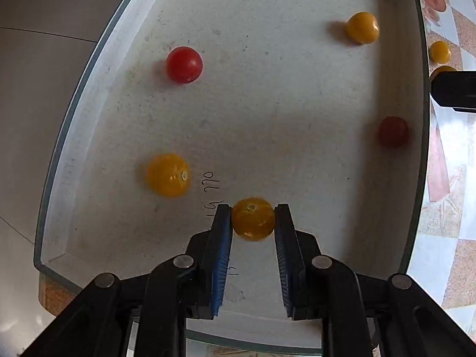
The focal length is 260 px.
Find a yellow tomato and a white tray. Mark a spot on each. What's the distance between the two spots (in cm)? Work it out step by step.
Yellow tomato: pixel (252, 218), depth ≈ 11.1 cm
White tray: pixel (56, 162), depth ≈ 11.4 cm
Offset across the image ≈ 11.0 cm
Depth offset = 11.4 - 11.1 = 0.3 cm
Total distance = sqrt(offset across the image^2 + depth offset^2) = sqrt(11.0^2 + 0.3^2) = 11.0 cm
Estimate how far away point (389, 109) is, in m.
0.174
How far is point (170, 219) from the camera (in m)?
0.143
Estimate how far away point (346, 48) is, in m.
0.179
